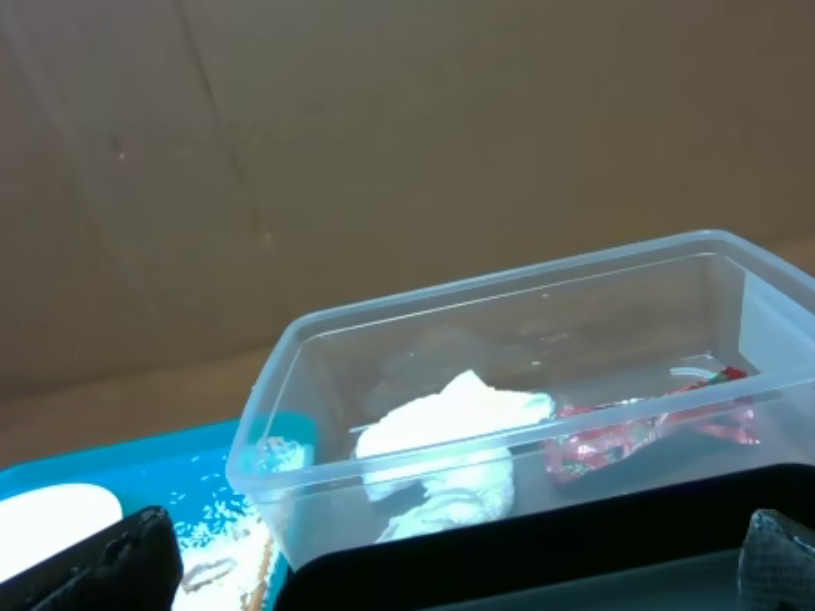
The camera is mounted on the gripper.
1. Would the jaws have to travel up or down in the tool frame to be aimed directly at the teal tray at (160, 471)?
down
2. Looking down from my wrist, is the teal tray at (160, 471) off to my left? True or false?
true
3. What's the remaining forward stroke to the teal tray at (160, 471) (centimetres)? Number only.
29.3
